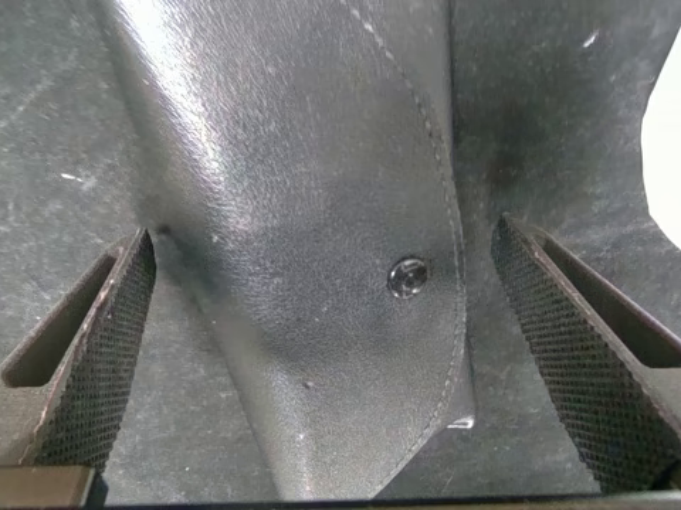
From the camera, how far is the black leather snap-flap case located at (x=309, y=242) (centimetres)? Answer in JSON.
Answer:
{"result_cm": 8.9}
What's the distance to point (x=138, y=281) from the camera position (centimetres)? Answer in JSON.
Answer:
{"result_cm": 10.5}
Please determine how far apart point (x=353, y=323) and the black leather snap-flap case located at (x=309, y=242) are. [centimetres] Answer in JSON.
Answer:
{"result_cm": 2.4}
